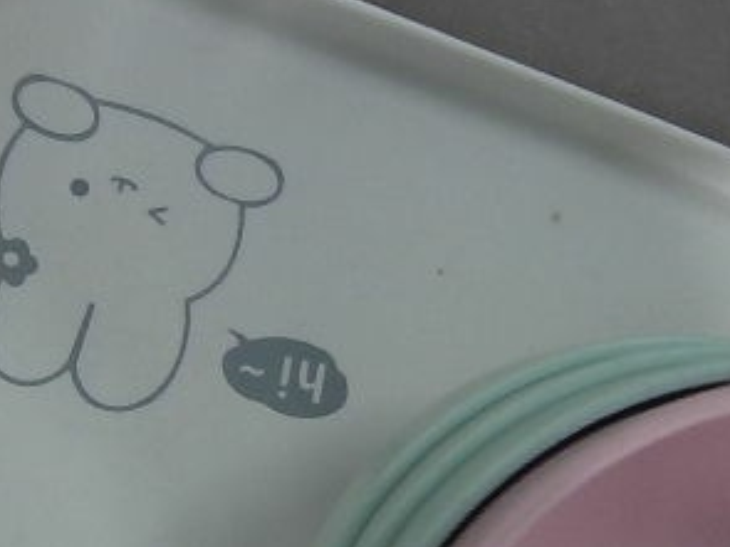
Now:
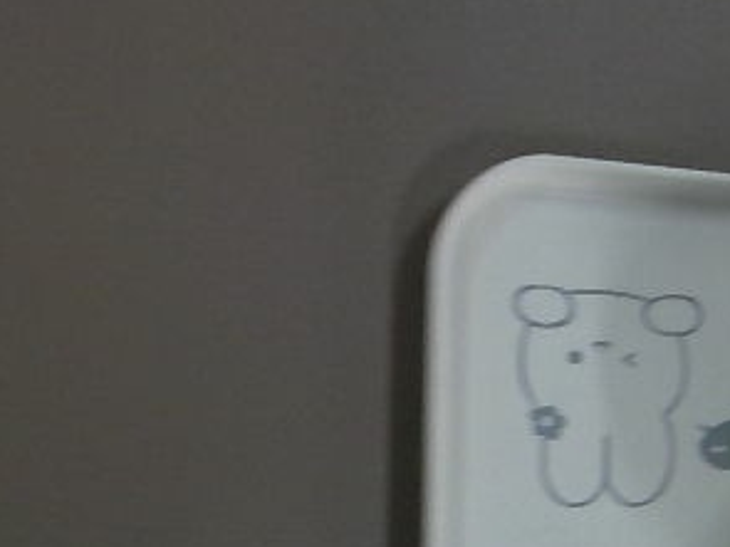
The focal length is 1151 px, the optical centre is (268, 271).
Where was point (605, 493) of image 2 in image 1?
[65, 379]
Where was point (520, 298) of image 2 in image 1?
[25, 87]
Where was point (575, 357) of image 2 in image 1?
[80, 188]
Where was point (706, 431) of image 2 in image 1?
[240, 342]
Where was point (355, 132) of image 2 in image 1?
out of view
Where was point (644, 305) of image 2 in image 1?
[203, 150]
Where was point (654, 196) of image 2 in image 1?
[254, 12]
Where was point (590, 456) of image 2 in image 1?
[59, 324]
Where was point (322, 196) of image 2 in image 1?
out of view
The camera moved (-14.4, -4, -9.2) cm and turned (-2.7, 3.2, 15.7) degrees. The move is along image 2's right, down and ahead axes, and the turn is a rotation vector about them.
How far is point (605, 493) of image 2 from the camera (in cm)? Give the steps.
Same point in image 1: (65, 379)
Lens distortion: small
Corrected for the turn = (65, 379) rotated by (2.7, -3.2, -15.7) degrees = (30, 386)
Disparity in x = 30 − 605 = -575 px
Pixels from centre = 30 − 268 = -238 px
Depth = (focal length × move right − pixels from centre × move ahead) / disparity = (1151 × (-14.4) − (-238) × (-9.2)) / (-575) = (-16574.4 − 2189.6) / (-575) = -18764 / (-575) = 32.6 cm
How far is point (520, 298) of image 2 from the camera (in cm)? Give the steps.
Same point in image 1: (25, 87)
Lens distortion: small
Corrected for the turn = (25, 87) rotated by (2.7, -3.2, -15.7) degrees = (-94, 112)
Disparity in x = -94 − 520 = -614 px
Pixels from centre = -94 − 268 = -362 px
Depth = (focal length × move right − pixels from centre × move ahead) / disparity = (1151 × (-14.4) − (-362) × (-9.2)) / (-614) = (-16574.4 − 3330.4) / (-614) = -19904.8 / (-614) = 32.4 cm
